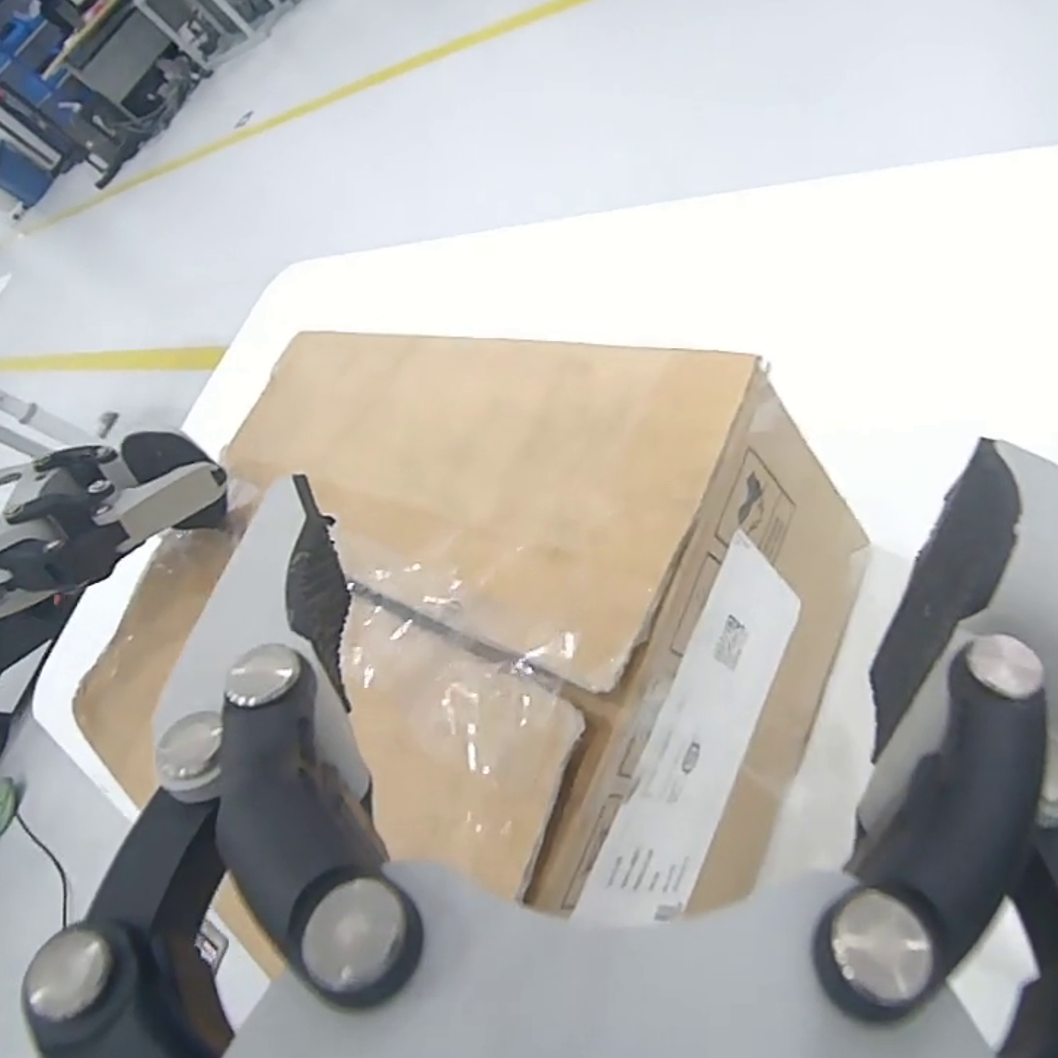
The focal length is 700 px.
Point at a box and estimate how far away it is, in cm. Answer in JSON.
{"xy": [624, 529], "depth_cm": 22.0}
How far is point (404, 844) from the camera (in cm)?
20.4
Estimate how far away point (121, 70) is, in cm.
441.5
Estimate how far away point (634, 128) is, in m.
1.774
